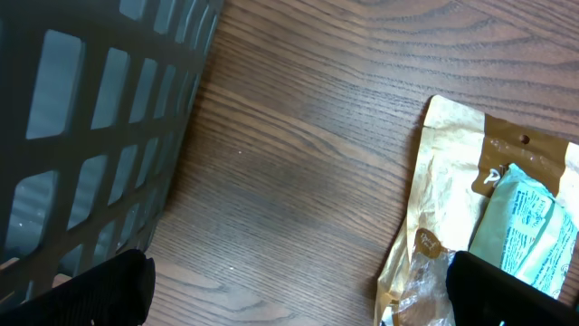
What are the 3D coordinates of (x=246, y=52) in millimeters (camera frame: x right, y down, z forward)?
(-34, -86, 228)

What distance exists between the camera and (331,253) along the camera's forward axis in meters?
0.255

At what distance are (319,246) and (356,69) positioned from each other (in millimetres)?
150

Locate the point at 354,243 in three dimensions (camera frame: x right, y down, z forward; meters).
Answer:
(0.055, 0.068, 0.253)

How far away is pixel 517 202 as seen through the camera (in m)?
0.196

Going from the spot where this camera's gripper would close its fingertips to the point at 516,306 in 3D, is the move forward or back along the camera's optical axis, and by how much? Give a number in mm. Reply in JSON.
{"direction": "back", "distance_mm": 30}

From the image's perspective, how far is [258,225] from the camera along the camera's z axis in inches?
10.00

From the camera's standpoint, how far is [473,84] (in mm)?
224

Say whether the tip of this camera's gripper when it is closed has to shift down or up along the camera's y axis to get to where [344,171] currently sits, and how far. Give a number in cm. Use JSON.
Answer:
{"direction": "up", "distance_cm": 2.7}

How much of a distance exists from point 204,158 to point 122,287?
17.1cm

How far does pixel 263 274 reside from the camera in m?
0.262

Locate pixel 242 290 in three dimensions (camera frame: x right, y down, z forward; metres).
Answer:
(-0.043, 0.115, 0.266)

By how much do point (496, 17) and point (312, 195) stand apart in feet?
0.631

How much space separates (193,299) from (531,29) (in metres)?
0.355

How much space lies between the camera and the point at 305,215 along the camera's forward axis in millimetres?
250

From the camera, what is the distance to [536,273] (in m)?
0.194

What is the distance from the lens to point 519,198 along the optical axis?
0.197 metres

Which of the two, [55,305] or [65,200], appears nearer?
[55,305]

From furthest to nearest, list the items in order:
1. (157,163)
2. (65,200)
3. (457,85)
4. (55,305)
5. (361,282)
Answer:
(361,282) → (457,85) → (157,163) → (65,200) → (55,305)

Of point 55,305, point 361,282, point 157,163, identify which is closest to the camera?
point 55,305

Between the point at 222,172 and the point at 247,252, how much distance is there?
74 mm

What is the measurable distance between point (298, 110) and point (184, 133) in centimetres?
9.5

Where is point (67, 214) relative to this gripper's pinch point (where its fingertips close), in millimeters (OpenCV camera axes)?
(-79, -16, 8)

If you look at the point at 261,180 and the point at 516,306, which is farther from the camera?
the point at 261,180

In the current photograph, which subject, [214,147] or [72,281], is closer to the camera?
[72,281]

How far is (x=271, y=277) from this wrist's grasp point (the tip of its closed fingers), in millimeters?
181

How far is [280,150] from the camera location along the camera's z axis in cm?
24.1
